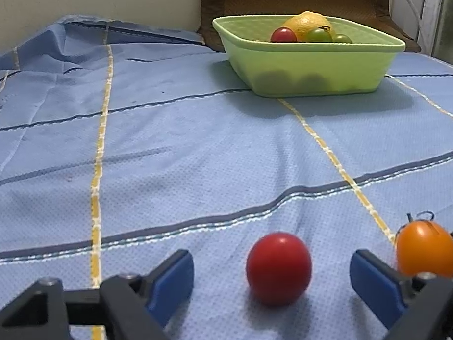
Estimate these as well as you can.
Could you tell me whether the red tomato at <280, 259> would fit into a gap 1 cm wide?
no
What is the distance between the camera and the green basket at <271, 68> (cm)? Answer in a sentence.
The depth of the green basket at <271, 68> is 29.9 cm.
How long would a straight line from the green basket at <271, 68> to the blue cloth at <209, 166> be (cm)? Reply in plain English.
Straight-line distance, the green basket at <271, 68> to the blue cloth at <209, 166>: 11.7 cm.
